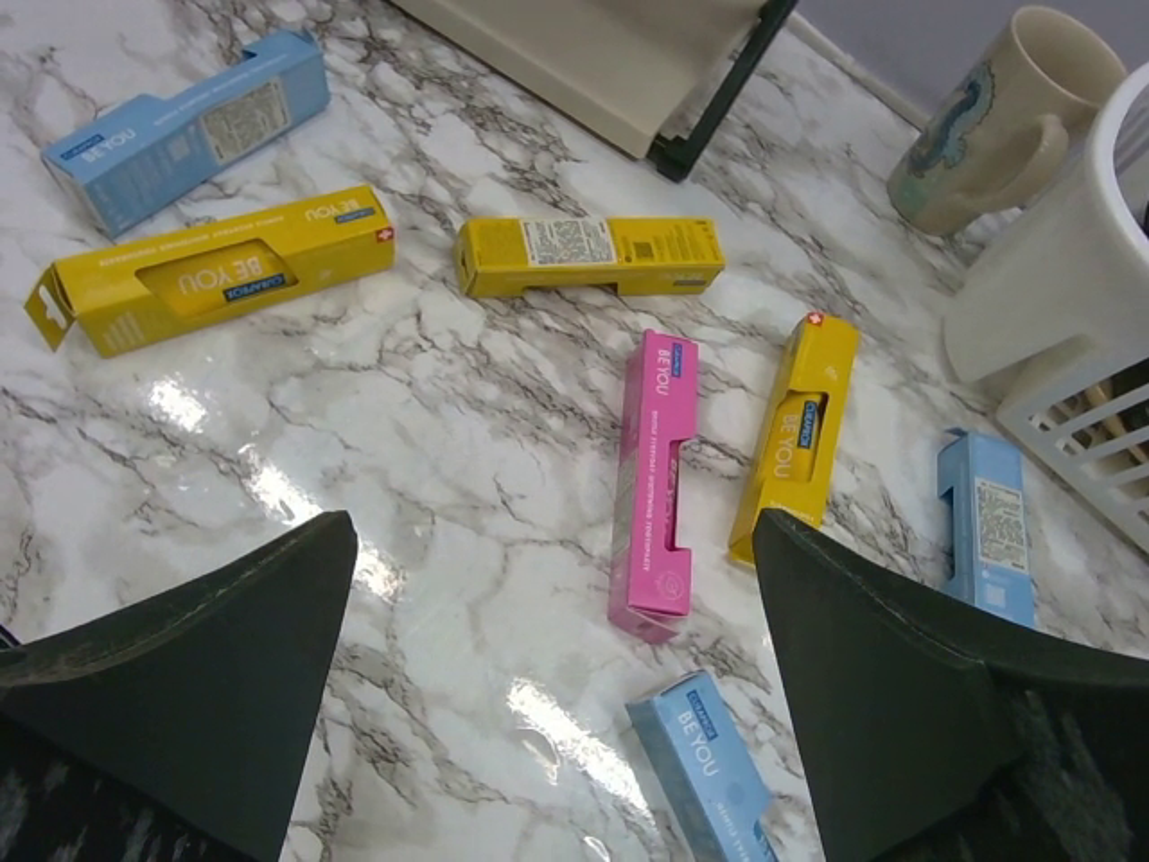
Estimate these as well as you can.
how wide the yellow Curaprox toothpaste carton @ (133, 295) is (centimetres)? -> 5 centimetres
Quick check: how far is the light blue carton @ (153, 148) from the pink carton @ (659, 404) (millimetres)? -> 302 millimetres
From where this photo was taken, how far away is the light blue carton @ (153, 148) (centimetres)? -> 37 centimetres
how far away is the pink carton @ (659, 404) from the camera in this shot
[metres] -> 0.38 metres
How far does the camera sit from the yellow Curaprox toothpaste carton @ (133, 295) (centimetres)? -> 33 centimetres
